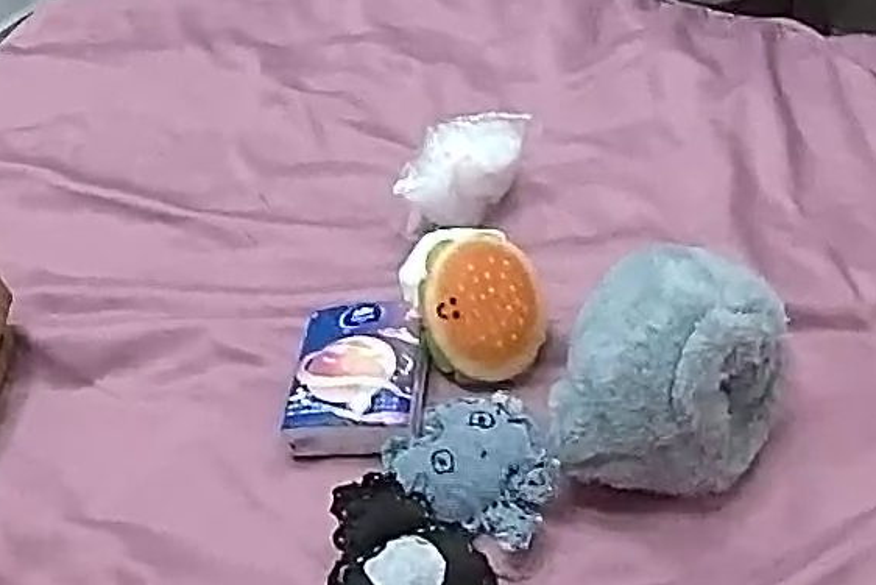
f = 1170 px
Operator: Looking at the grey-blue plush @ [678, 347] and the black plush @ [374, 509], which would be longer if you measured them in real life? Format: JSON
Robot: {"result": "grey-blue plush"}
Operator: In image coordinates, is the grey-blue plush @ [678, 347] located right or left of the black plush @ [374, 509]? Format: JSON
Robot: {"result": "right"}
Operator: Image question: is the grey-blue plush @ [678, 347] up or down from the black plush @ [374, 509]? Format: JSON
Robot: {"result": "up"}
